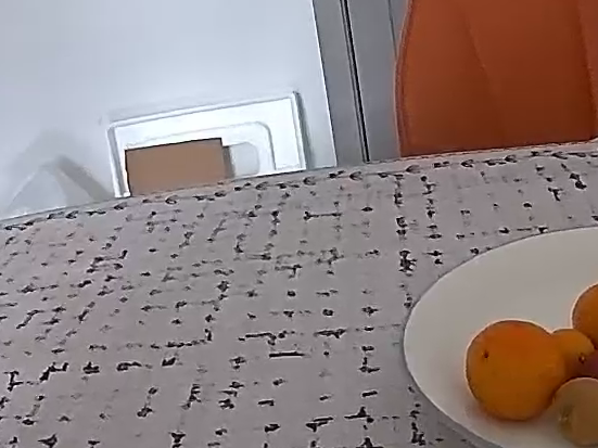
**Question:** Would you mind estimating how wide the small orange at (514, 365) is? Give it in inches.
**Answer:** The small orange at (514, 365) measures 1.6 in across.

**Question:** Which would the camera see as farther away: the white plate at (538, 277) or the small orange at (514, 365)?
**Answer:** Of the pair the white plate at (538, 277) and the small orange at (514, 365), the one farther out is the white plate.

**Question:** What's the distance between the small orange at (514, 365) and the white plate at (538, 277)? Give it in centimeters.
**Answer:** Straight-line distance, the small orange at (514, 365) to the white plate at (538, 277): 9.4 cm.

